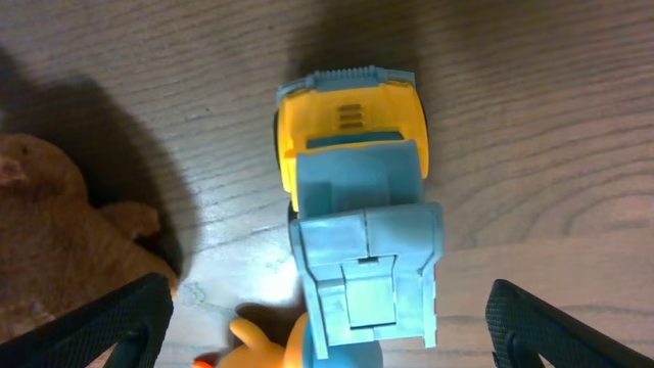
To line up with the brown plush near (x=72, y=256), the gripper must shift left.
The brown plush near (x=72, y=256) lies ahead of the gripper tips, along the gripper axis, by 0.038 meters.
